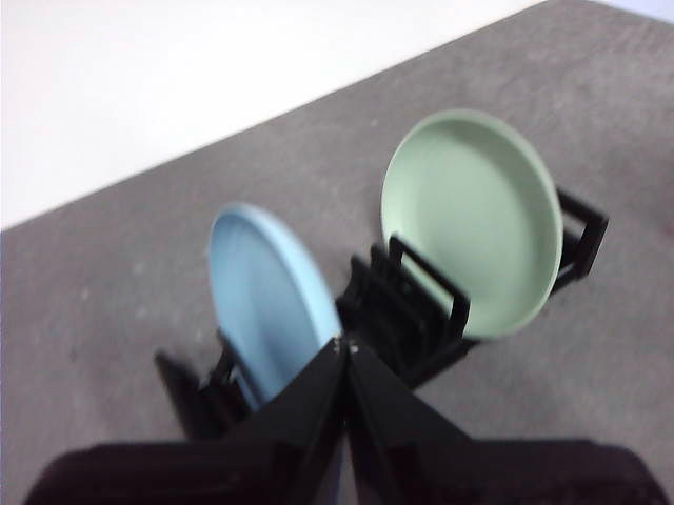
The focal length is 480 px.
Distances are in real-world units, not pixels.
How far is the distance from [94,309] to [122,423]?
0.16 meters

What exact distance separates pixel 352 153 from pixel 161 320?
0.35 metres

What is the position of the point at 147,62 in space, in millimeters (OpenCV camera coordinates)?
(-268, -259, 653)

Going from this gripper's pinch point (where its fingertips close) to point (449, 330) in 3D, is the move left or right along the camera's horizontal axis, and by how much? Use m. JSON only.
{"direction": "right", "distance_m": 0.090}

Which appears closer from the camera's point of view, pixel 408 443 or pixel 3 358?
pixel 408 443

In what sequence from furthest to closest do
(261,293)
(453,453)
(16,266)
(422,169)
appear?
(16,266) > (422,169) > (261,293) > (453,453)

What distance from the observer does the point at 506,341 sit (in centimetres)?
45.5

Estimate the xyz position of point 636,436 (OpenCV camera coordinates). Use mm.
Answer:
(231, 145, 380)

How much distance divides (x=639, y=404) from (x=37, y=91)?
740mm

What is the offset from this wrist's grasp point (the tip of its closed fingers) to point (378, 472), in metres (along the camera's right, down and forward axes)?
(0.006, 0.009, -0.053)

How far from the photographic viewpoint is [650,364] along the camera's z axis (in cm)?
41.9

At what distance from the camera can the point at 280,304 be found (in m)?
0.38

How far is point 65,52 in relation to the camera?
0.60 metres

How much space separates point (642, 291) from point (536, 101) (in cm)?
37.5

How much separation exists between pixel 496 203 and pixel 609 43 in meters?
0.62

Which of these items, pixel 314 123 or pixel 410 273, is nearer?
pixel 410 273

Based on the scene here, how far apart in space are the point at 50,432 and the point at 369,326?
31.2cm

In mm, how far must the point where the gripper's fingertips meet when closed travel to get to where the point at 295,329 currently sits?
241

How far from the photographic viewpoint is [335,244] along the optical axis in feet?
1.89

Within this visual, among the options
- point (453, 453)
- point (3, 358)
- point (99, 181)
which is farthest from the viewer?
point (99, 181)

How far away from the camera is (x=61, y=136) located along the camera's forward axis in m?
0.65

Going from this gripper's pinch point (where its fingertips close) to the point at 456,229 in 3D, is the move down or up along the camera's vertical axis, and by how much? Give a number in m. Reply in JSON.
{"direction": "up", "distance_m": 0.049}

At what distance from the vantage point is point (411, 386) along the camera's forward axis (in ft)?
1.39

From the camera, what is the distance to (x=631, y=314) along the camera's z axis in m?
0.46

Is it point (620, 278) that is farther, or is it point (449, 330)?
point (620, 278)

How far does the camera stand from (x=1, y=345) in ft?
1.72

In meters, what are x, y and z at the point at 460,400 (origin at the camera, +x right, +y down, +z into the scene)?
(0.101, 0.129, 0.419)
